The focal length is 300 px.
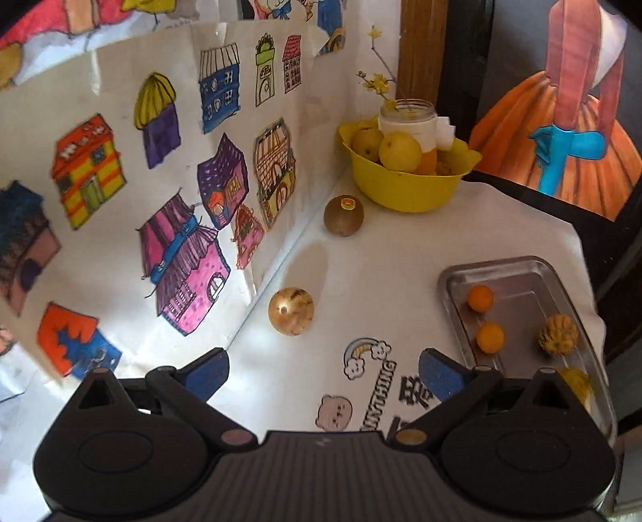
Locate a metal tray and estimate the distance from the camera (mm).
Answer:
[517, 277], 359 mm

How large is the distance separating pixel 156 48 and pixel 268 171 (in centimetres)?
17.4

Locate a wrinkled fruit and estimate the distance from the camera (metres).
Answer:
(558, 339), 0.260 metres

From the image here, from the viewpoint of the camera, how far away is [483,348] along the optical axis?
290mm

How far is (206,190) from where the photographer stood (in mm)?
198

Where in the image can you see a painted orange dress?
[580, 179]

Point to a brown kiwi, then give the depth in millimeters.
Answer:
[343,215], 388 millimeters

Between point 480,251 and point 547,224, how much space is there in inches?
8.44

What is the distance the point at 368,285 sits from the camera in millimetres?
363

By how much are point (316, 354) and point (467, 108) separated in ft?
2.231

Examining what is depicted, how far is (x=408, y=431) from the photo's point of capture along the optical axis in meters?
0.061

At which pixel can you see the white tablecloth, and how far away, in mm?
(380, 273), 374 mm

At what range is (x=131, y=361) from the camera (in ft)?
0.564

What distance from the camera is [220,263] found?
242mm

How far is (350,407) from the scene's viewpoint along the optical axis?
268 mm

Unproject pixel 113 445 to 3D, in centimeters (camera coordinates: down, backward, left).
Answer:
(3.7, -4.6, 4.7)

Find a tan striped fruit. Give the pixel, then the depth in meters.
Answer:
[291, 309], 0.295 meters

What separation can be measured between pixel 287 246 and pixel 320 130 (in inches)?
6.56

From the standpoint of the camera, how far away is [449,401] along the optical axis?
0.073m

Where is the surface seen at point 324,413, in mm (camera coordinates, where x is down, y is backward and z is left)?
(127, -264, 0)

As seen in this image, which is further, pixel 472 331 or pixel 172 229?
pixel 472 331

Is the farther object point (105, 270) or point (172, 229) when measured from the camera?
point (172, 229)

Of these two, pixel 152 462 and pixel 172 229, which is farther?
pixel 172 229
